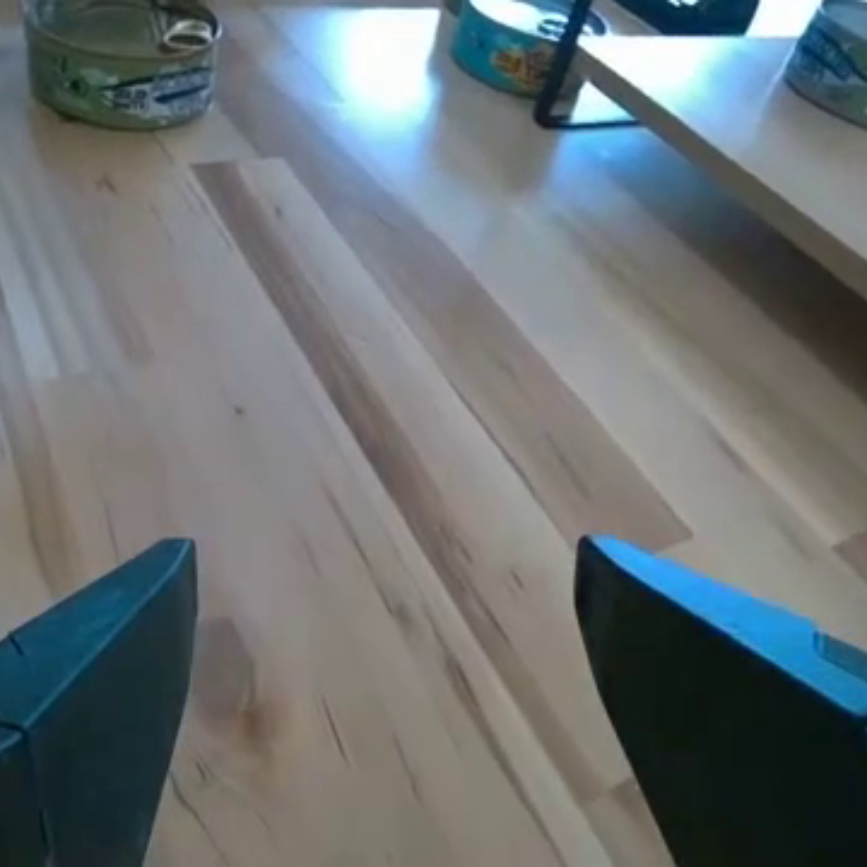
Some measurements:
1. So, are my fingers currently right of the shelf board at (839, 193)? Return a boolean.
False
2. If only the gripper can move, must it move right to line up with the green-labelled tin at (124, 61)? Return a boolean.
False
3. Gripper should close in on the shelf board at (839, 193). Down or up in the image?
up
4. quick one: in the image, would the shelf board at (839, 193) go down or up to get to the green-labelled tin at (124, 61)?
up
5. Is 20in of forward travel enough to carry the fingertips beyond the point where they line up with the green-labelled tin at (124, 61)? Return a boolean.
True
